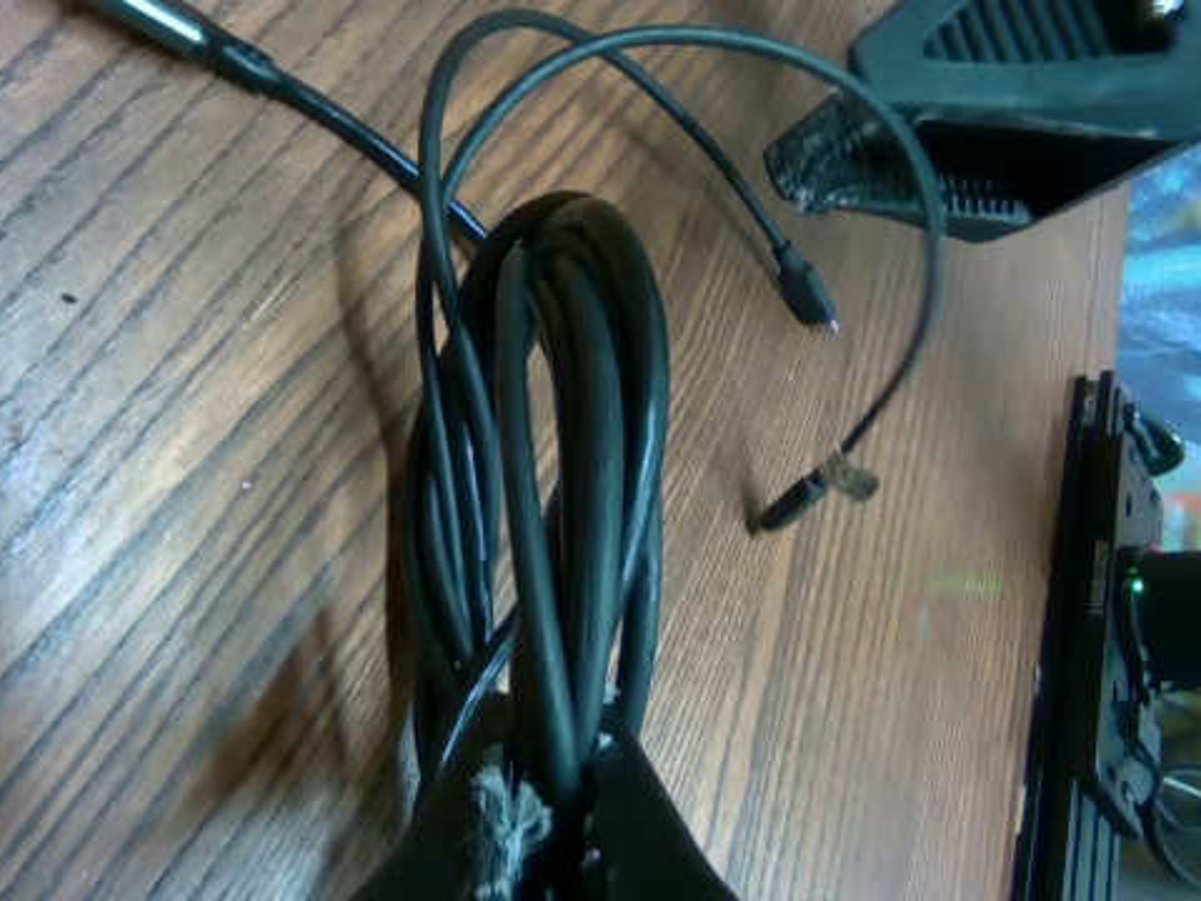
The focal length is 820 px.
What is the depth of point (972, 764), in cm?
33.1
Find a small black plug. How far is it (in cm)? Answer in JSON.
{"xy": [804, 291], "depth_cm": 28.2}
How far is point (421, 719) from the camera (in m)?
0.163
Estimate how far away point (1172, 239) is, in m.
0.821
